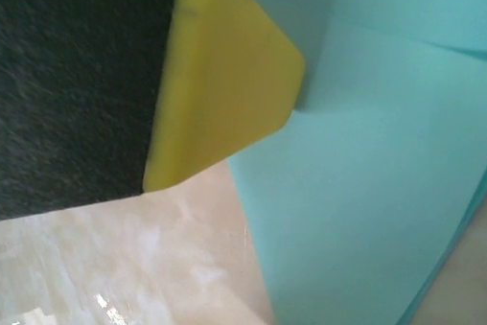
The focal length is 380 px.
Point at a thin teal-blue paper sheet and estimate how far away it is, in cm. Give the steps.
Location: (361, 195)
Edges: (276, 319), (392, 27)
Size in pixels = √((392 - 276)² + (319 - 27)²) = 314 px
True size ≈ 7.1 cm
Distance from the camera = focal length · true size / size in pixels = 380 · 7.1 / 314 = 8.6 cm
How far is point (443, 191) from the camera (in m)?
0.068
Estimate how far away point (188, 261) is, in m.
0.120
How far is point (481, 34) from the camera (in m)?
0.061
